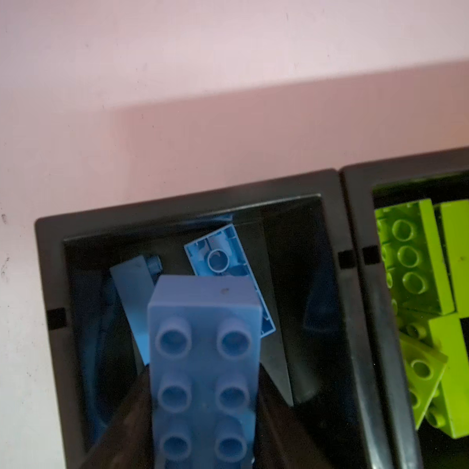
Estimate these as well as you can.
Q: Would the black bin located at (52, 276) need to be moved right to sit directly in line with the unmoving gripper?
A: yes
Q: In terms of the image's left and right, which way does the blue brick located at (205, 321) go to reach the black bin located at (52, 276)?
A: left
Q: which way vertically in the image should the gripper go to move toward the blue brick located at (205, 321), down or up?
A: up
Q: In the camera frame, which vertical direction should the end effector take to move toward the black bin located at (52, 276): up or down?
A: up
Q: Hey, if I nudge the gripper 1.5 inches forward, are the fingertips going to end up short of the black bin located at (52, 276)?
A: no
